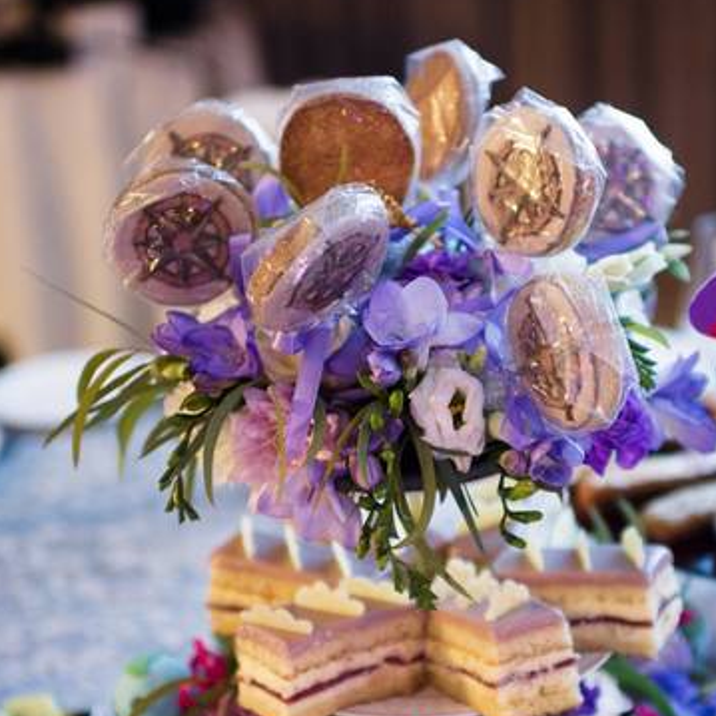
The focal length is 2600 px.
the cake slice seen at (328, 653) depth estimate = 4.5 feet
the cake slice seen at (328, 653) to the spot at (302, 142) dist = 0.9 feet
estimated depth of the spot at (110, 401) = 4.5 feet
